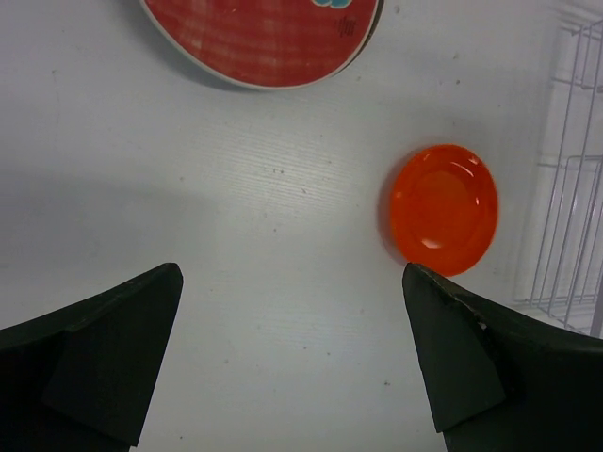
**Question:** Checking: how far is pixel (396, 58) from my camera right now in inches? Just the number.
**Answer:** 15.1

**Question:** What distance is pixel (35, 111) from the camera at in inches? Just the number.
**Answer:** 11.1

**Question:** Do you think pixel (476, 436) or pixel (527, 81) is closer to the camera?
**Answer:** pixel (476, 436)

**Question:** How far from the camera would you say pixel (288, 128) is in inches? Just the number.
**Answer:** 14.0

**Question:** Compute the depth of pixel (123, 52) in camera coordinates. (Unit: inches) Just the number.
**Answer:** 11.7

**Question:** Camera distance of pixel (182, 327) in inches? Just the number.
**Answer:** 13.8

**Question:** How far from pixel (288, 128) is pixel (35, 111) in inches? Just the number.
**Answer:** 8.2

